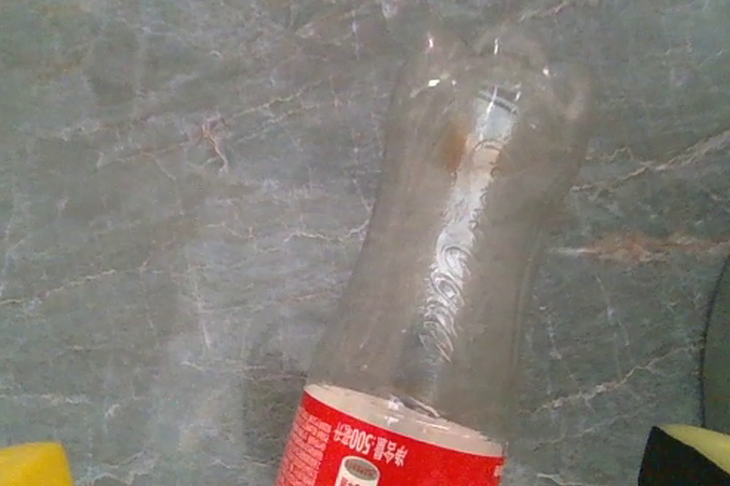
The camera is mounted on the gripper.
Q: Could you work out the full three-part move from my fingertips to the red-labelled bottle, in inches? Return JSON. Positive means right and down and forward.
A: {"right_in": 0.3, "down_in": 1.7, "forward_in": 1.3}
